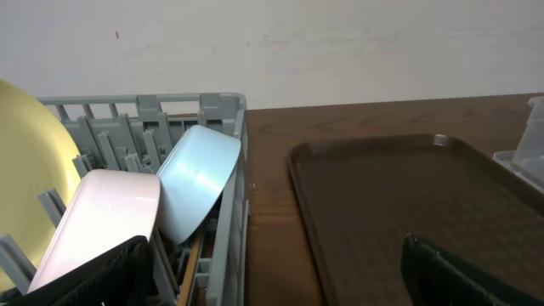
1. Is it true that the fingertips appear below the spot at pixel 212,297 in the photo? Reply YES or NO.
NO.
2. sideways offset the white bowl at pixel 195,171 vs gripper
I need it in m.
0.064 left
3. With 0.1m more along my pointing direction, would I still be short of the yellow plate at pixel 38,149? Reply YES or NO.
YES.
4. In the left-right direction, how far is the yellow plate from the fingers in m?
0.245 left
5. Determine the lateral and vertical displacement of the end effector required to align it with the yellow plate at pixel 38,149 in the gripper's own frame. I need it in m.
0.245 left, then 0.050 down
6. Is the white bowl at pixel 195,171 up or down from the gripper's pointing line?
down
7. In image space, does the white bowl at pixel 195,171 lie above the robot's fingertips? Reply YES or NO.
YES.
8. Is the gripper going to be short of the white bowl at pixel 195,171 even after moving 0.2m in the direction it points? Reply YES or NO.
NO.
